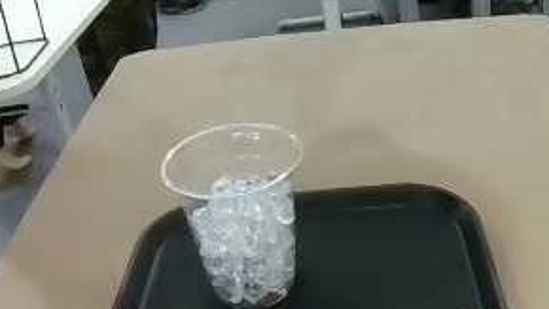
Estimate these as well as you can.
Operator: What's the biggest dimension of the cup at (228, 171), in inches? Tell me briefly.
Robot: Best guess, 4.8in.
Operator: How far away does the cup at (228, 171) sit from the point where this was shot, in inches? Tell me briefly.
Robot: Its depth is about 18.8in.
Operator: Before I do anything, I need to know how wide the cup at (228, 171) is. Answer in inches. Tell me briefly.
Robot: Probably around 2.8in.
